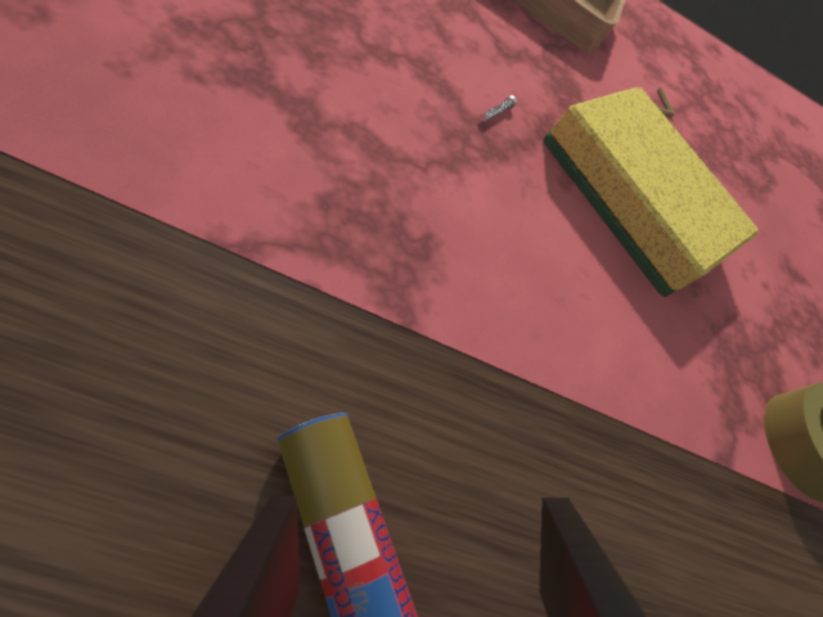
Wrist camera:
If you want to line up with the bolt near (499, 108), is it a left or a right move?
Confirmed: right.

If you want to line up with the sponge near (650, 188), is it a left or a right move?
Confirmed: right.

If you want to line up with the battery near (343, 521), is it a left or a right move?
Confirmed: left.

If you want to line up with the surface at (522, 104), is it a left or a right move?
Confirmed: right.

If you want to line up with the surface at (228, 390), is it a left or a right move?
Confirmed: left.

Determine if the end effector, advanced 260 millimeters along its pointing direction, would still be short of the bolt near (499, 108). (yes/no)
No.

